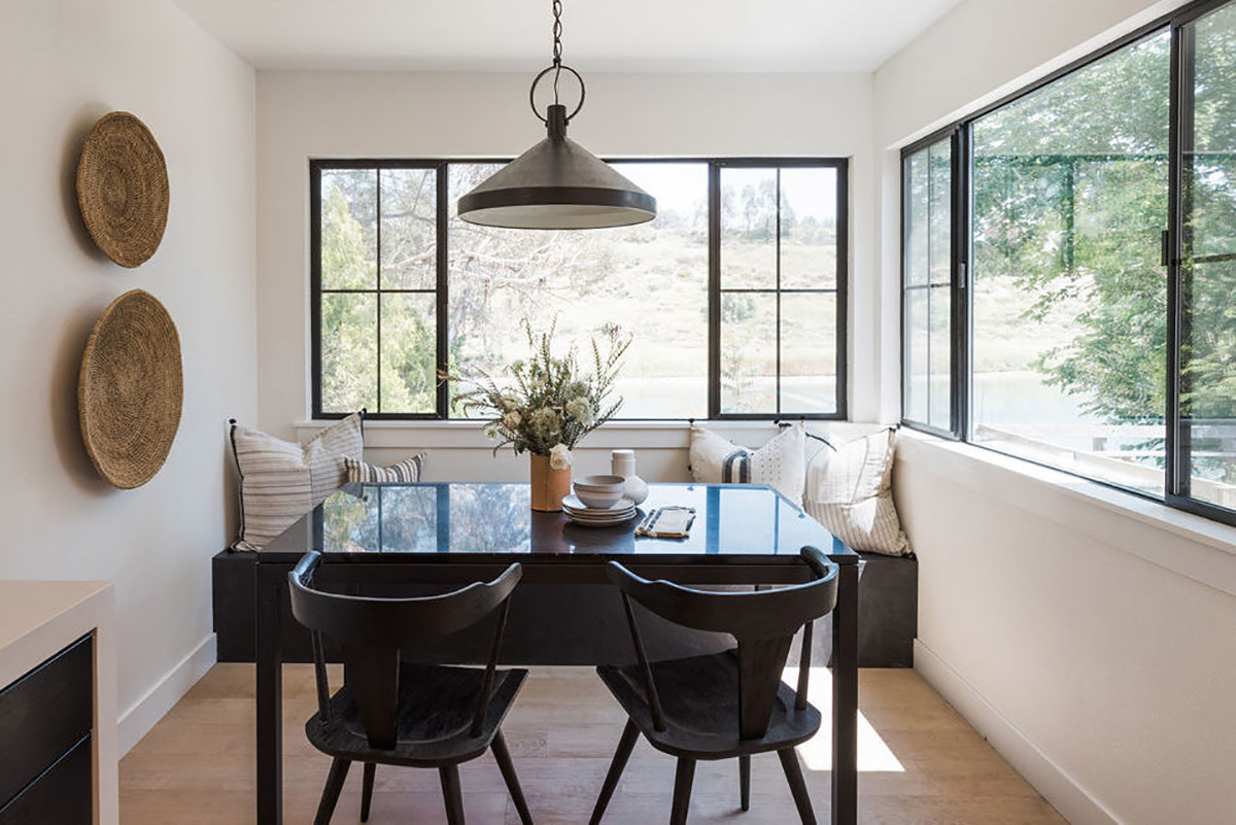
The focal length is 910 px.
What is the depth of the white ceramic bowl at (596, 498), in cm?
247.9
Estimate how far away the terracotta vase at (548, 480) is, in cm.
267.4
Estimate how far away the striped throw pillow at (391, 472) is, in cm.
395.7
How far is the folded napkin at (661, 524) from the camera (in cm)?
246.3
